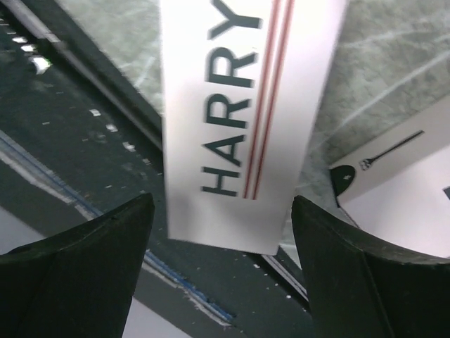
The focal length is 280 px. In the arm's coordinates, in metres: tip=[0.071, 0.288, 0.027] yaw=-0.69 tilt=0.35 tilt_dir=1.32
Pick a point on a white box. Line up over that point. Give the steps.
White box: pixel (391, 183)
Where the gripper would land: (220, 201)
Gap right in the image ~ 0.073 m
Gap up in the image ~ 0.031 m
Image right, in the arm's axes = (cos(yaw), sin(yaw)) = (cos(-0.69), sin(-0.69)) = (0.771, -0.637)
Image up, in the arm's axes = (-sin(yaw), cos(yaw)) = (0.637, 0.771)
Move = gap right * image right + gap up * image up = 0.073 * (0.771, -0.637) + 0.031 * (0.637, 0.771) = (0.076, -0.023) m
New position = tip + move = (0.071, 0.288) + (0.076, -0.023) = (0.147, 0.265) m
Distance to move = sqrt(0.076**2 + (-0.023)**2) = 0.079 m
Lined up before the move (within 0.02 m)? 0.079 >= 0.02, so no
